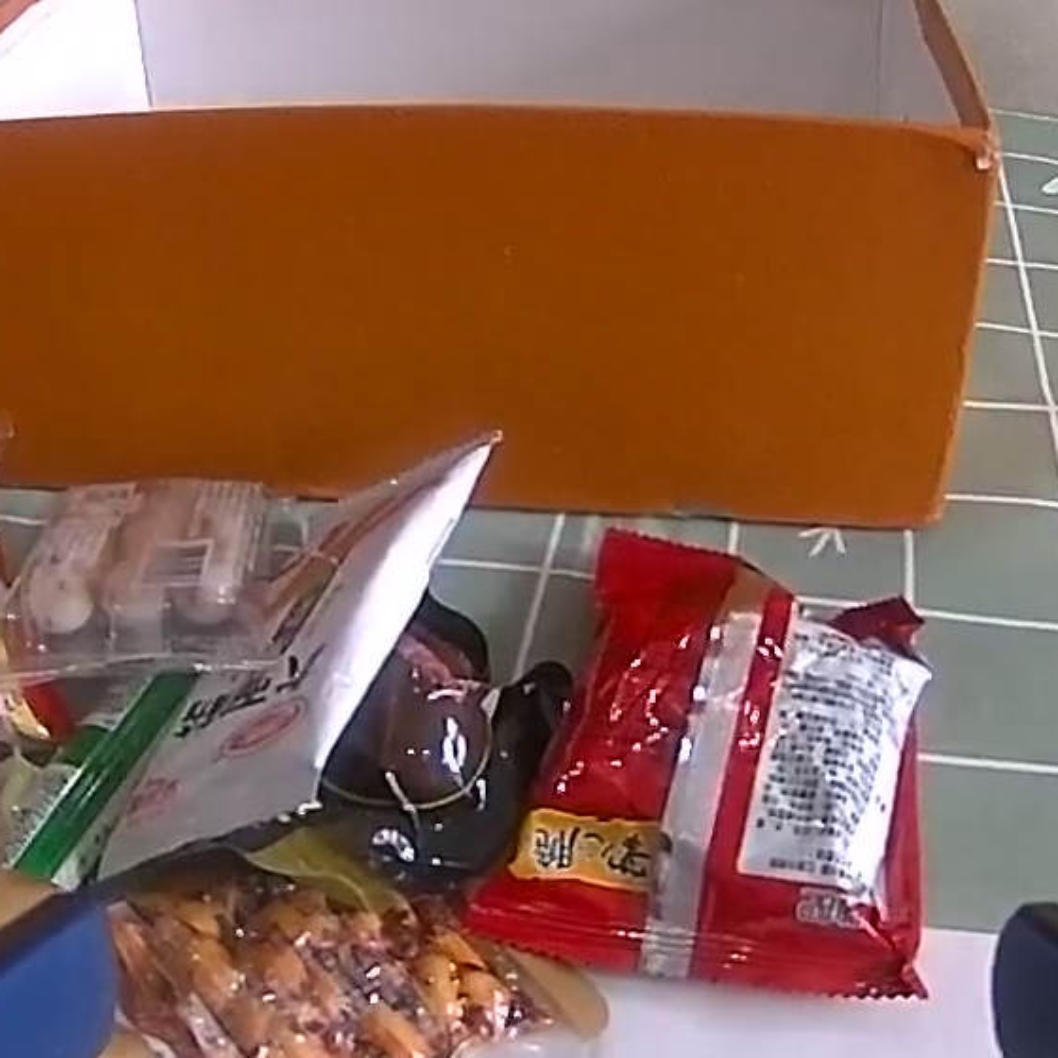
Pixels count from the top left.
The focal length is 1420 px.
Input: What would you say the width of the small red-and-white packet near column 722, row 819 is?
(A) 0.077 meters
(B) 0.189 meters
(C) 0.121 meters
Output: (A) 0.077 meters
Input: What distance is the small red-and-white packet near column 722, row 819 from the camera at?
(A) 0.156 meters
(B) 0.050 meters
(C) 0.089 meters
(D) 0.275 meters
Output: (D) 0.275 meters
